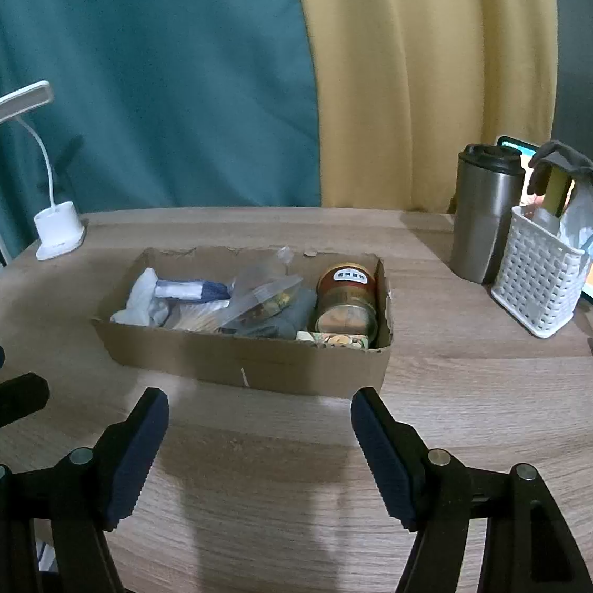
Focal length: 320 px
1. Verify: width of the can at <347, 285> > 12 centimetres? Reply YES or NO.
NO
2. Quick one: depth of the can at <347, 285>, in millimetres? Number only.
275
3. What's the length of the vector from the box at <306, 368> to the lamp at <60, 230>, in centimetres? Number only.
54.8
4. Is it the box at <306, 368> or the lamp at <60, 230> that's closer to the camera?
box
